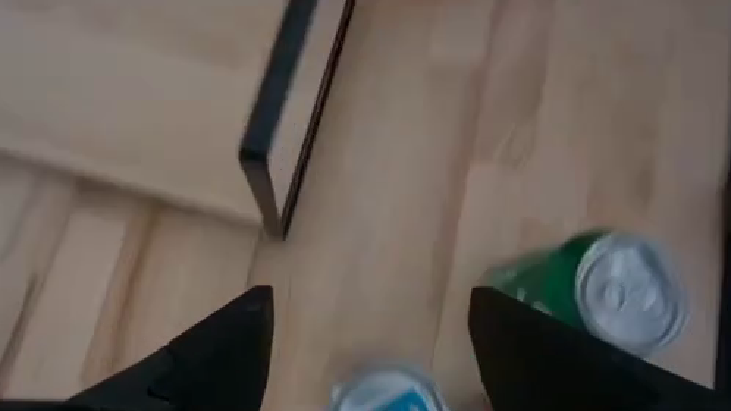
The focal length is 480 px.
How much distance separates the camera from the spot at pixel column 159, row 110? 30.2 centimeters
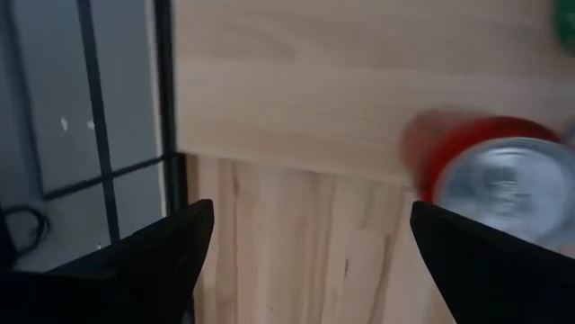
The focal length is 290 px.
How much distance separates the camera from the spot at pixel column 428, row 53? 21.9 centimeters
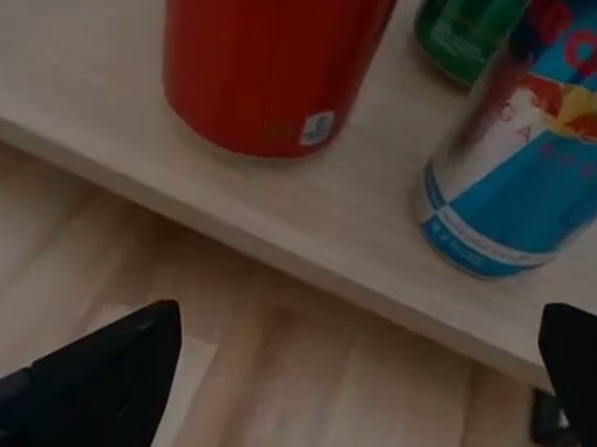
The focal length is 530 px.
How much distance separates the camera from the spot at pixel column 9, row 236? 19.3 centimeters
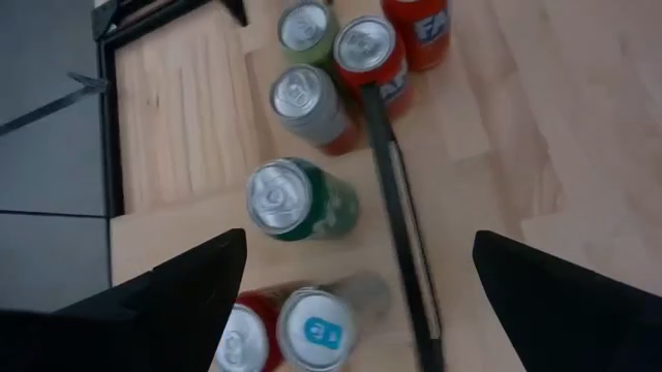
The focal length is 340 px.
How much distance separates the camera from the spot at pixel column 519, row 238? 33.6 centimeters
